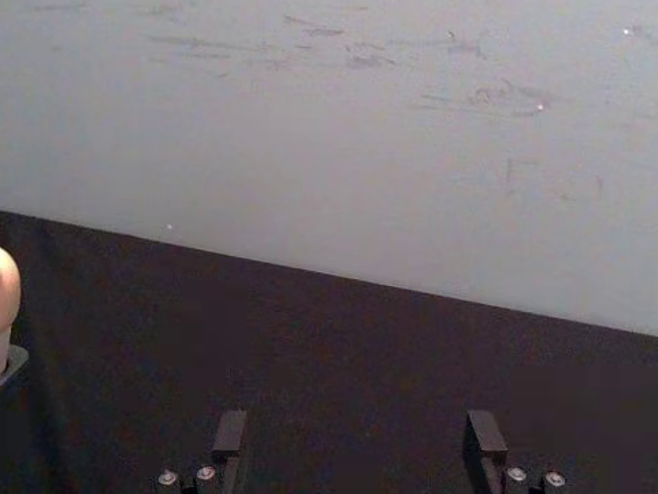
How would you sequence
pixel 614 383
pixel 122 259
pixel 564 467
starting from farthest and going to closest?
pixel 122 259
pixel 614 383
pixel 564 467

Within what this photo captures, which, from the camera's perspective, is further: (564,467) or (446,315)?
(446,315)

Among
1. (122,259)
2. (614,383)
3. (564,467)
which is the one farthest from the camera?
(122,259)

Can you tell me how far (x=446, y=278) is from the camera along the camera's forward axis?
16.50 inches

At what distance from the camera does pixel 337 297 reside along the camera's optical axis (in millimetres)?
397

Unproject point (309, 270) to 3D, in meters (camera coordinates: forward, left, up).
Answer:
(0.438, 0.015, -0.019)

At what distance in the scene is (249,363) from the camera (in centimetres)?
32.5

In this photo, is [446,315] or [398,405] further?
[446,315]

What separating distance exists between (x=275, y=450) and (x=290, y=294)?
14.0 centimetres

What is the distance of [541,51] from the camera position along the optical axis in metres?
0.336

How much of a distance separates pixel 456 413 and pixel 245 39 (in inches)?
10.86

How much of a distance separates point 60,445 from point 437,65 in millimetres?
308

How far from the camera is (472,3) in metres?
0.331

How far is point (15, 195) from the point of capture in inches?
18.01

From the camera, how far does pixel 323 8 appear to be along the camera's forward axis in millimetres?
348

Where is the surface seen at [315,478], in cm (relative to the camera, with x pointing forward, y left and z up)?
(26.0, 0.7, -11.3)

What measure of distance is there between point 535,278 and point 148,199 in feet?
1.016

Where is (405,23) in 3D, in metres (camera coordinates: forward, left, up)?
(0.343, -0.049, 0.141)

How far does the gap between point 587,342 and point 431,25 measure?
245 millimetres

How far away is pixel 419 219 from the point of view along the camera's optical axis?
15.79 inches

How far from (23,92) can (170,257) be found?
6.63 inches

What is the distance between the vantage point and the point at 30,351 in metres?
0.312

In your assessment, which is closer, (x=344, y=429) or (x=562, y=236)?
(x=344, y=429)
